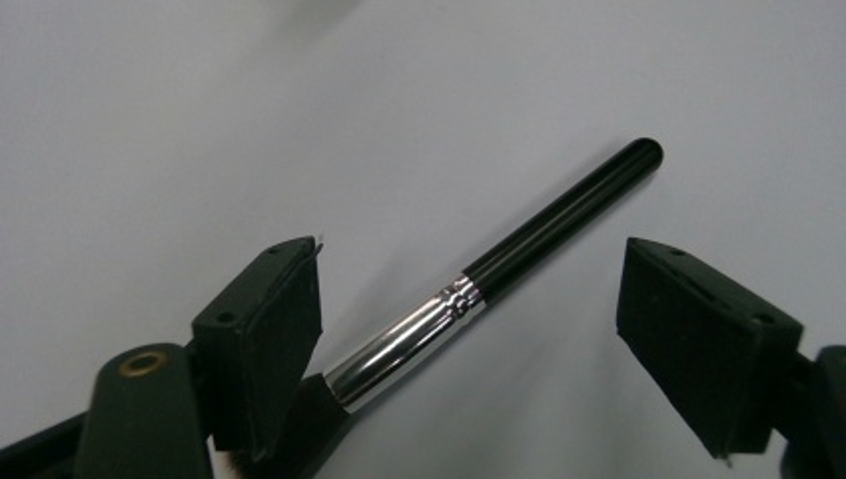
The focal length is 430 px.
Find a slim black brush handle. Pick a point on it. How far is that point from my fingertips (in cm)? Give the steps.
Where the fingertips would meet: at (460, 268), depth ≈ 11.4 cm
Slim black brush handle: at (495, 272), depth ≈ 11.8 cm
Ahead = object depth - fingertip depth = 11.8 - 11.4 = 0.4 cm
Right of the fingertips ≈ 1.0 cm
Down from the fingertips ≈ 0.1 cm
Total distance = √(ahead² + right² + down²) = √(0.4² + 1.0² + 0.1²) = 1.1 cm
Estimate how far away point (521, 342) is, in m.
0.121
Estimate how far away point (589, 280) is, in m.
0.126
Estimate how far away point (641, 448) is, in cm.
11.0
